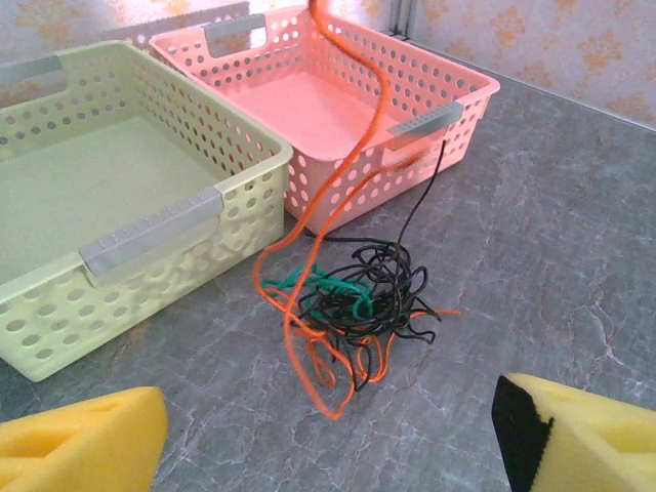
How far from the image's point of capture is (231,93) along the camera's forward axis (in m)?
0.498

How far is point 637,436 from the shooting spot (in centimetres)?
6.8

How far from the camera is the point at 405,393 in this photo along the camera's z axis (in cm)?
23.9

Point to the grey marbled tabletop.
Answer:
(574, 256)

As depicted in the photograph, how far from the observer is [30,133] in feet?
1.307

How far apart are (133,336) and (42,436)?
0.679 feet

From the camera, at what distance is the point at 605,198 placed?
373 mm

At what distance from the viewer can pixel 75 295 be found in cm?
21.7

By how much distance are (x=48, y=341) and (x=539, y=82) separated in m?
0.710

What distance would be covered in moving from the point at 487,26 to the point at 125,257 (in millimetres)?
679

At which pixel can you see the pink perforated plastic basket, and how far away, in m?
(431, 113), 0.310 m

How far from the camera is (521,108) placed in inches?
19.63

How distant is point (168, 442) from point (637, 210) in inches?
16.51

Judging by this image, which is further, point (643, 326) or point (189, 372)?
point (643, 326)

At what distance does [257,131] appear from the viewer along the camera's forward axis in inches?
11.46

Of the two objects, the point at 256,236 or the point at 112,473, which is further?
the point at 256,236

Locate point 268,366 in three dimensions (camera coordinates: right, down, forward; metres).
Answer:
(-0.034, 0.074, 0.250)

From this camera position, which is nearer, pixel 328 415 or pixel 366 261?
pixel 328 415

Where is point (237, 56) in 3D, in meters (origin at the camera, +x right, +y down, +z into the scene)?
(-0.103, -0.228, 0.481)

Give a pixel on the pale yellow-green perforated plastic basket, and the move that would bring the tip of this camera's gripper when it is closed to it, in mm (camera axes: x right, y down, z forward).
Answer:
[154, 220], offset (-93, -49, 125)
